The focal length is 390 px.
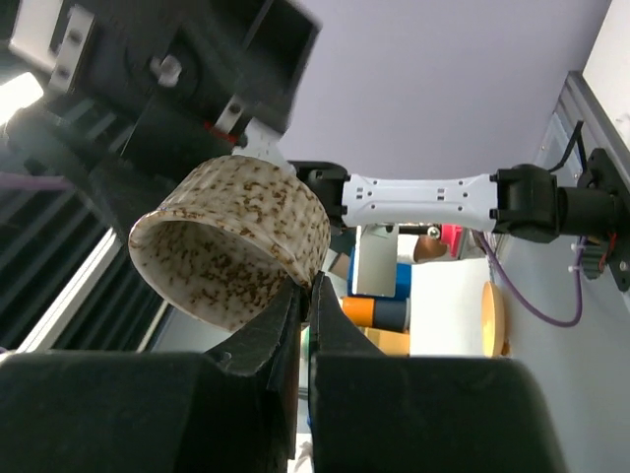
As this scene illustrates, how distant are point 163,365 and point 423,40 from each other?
0.73 meters

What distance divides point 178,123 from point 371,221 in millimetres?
347

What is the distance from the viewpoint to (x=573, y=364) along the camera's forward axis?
55.1 cm

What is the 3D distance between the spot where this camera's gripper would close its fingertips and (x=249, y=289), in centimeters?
3.8

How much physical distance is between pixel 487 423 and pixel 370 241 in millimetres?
1106

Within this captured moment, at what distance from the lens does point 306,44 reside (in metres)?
0.16

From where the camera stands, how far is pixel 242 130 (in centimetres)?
22.0

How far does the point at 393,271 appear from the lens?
1156 mm

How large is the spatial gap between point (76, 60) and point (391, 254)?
102.7cm

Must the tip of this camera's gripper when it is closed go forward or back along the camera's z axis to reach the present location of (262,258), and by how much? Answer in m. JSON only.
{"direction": "forward", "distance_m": 0.030}

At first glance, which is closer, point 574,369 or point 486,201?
point 486,201

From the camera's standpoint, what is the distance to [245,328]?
0.09 metres

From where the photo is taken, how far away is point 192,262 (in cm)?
16.7

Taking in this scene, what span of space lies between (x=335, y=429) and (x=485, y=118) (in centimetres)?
79.9

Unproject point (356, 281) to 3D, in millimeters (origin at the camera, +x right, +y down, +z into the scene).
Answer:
(99, 136, 1125)

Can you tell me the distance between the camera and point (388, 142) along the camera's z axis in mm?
811

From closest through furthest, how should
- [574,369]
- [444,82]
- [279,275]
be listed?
[279,275]
[574,369]
[444,82]

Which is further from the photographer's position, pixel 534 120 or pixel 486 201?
pixel 534 120

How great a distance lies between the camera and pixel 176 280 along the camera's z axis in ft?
0.53

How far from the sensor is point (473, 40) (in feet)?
2.08

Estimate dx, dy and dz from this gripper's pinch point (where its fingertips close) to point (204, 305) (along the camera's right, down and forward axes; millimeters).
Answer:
(-45, 12, 17)

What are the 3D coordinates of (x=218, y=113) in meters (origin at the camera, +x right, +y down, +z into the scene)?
(-0.057, -0.066, 0.212)

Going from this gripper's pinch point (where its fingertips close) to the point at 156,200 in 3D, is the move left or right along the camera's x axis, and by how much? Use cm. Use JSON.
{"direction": "left", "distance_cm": 8.0}

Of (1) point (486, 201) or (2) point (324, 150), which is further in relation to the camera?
(2) point (324, 150)

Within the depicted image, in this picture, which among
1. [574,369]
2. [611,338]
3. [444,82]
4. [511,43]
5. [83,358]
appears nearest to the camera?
[83,358]

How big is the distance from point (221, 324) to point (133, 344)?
12.746ft

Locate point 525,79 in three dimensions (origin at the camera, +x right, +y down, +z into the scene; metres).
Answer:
(0.350, -0.267, 0.663)
